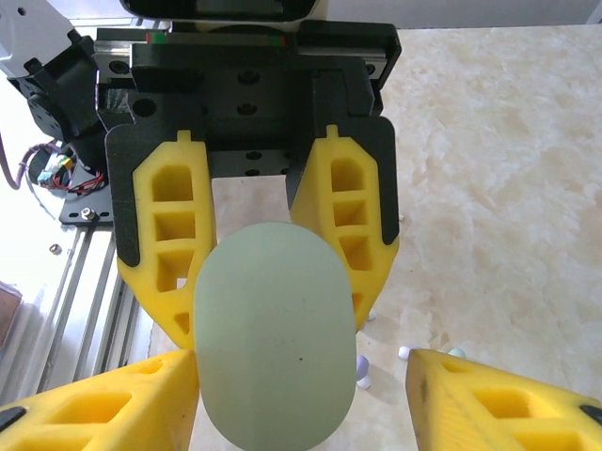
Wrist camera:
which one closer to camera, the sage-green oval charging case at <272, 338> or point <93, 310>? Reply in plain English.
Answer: The sage-green oval charging case at <272, 338> is nearer the lens.
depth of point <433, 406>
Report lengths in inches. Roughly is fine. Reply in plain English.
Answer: It's 3 inches away.
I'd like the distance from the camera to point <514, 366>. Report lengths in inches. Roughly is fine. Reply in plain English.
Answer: Somewhere near 13 inches.
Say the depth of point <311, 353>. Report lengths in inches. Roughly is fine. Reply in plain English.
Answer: The depth is 3 inches.
